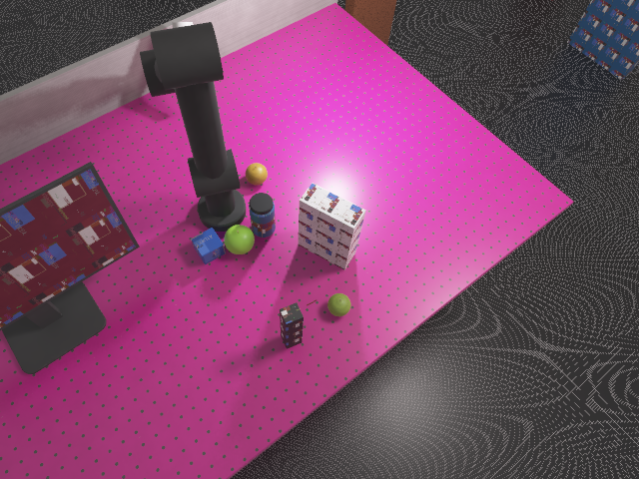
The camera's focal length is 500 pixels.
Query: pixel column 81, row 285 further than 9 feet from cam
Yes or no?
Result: no
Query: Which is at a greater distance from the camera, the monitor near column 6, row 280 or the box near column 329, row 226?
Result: The box, by depth.
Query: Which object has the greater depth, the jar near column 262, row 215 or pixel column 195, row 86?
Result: Probably the jar near column 262, row 215.
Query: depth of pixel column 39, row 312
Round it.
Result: 4 feet.
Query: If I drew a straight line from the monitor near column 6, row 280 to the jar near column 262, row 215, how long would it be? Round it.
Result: About 2 feet.
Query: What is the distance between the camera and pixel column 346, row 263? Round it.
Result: 4 feet, roughly.
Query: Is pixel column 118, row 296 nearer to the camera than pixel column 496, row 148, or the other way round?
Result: Pixel column 118, row 296, by the look of it.
